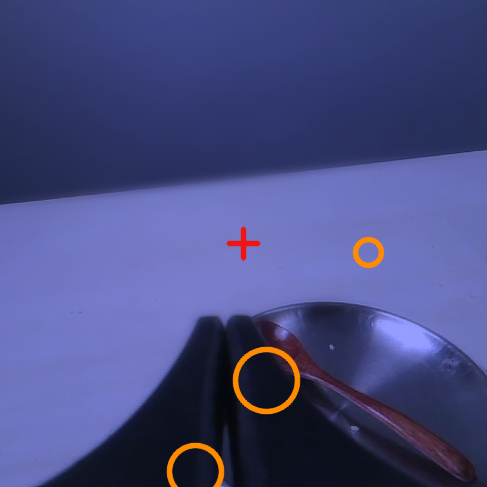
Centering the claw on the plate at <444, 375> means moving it 153 millimetres to the right and 149 millimetres down.
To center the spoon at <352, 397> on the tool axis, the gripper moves 86 millimetres to the right and 152 millimetres down.
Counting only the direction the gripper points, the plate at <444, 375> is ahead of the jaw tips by 185 millimetres.
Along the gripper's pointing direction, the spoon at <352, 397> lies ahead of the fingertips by 167 millimetres.
